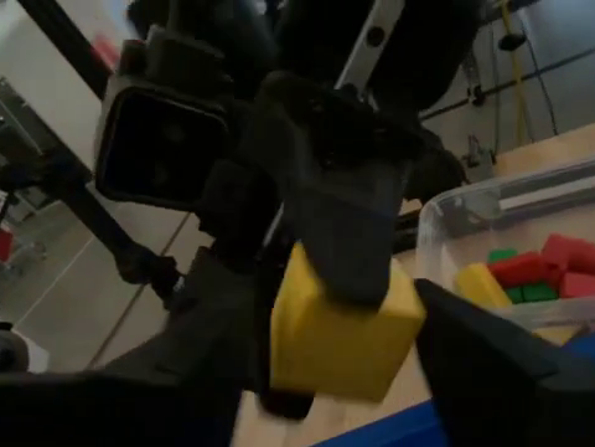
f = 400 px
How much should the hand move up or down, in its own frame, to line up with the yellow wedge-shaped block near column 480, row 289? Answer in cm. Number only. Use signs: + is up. -16.3
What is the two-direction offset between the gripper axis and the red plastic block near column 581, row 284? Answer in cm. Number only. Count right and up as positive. (25.4, -12.7)
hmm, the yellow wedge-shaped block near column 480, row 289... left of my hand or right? right
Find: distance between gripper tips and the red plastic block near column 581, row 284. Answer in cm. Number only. 36.7
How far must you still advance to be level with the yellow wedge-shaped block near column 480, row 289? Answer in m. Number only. 0.286
